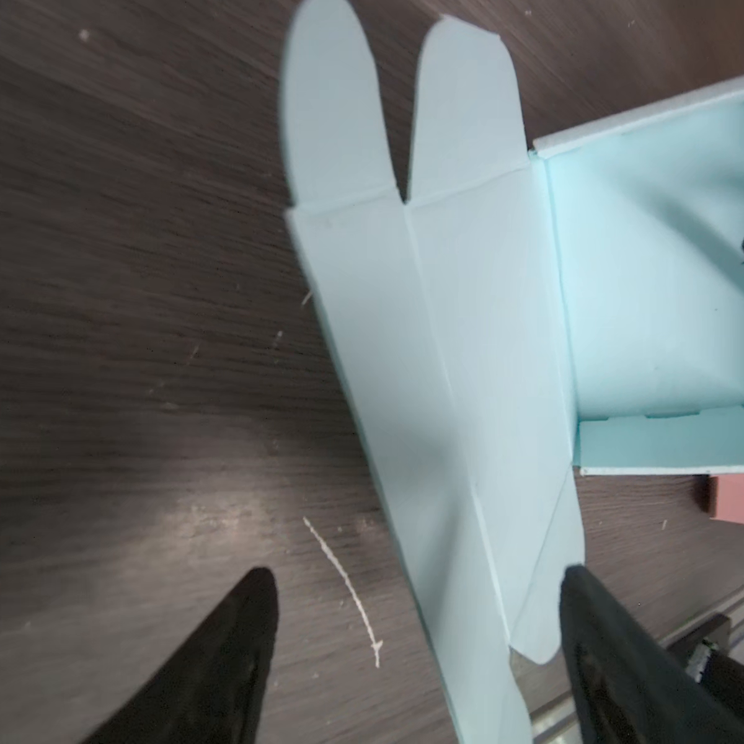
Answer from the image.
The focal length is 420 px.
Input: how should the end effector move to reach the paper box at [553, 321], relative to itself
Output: 7 cm to the right, 1 cm up, 13 cm forward
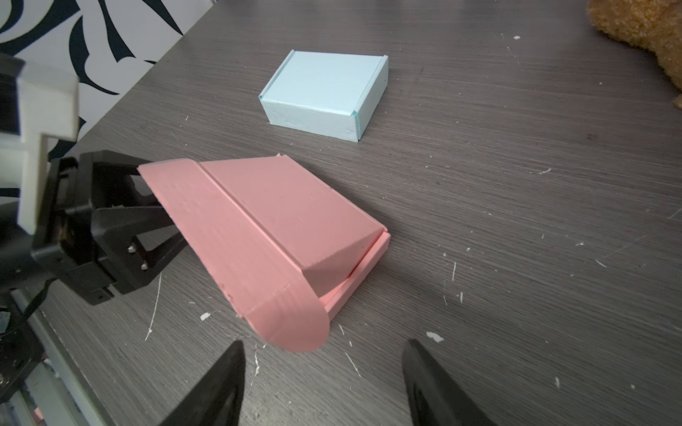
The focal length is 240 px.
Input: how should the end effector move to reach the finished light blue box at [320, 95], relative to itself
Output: 0 cm to the left, 8 cm up, 28 cm forward
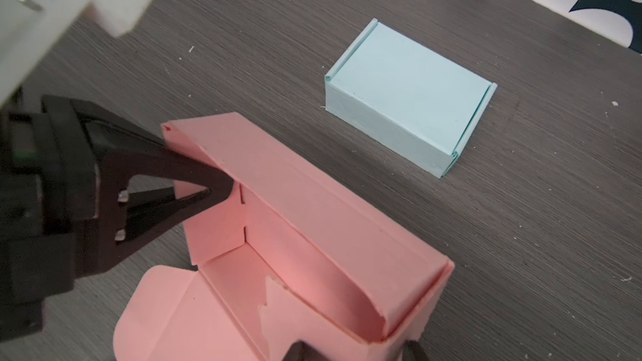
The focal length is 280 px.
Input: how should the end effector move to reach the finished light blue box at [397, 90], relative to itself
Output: 5 cm to the right, 4 cm up, 24 cm forward
